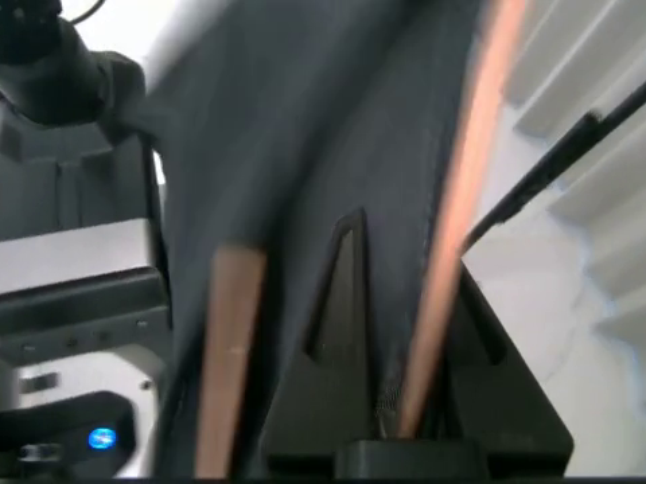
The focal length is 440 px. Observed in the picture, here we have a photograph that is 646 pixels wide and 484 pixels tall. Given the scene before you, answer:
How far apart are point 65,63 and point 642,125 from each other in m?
1.384

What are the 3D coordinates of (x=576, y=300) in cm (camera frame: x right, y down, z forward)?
(81.1, 18.8, 133.7)

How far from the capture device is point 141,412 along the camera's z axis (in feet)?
1.192

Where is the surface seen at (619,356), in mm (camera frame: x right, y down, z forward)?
(911, 354, 1269)

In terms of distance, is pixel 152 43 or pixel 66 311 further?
pixel 152 43

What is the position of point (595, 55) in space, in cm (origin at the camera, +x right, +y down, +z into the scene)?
(85.6, -58.6, 130.3)

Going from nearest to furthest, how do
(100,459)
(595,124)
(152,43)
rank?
(100,459), (595,124), (152,43)

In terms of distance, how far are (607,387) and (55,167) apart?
144.0 cm

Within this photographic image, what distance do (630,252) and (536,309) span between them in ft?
1.054

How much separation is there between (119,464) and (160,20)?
1.561 meters

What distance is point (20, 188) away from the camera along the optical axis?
0.423 meters

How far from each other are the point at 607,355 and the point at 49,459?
143.0 cm

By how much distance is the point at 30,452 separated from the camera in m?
0.350

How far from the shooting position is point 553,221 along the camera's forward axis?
1.471m

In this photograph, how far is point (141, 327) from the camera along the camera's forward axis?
15.85 inches

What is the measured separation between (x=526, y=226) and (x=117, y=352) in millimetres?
1376

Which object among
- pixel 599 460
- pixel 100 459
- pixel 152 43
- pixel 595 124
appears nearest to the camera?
pixel 100 459

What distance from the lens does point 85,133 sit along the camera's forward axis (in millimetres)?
443

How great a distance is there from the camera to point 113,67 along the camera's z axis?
468mm

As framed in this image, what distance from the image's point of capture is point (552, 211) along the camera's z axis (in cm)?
147.3

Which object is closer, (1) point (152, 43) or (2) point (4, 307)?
(2) point (4, 307)

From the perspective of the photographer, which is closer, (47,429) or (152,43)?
(47,429)

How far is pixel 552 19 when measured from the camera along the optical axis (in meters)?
1.419
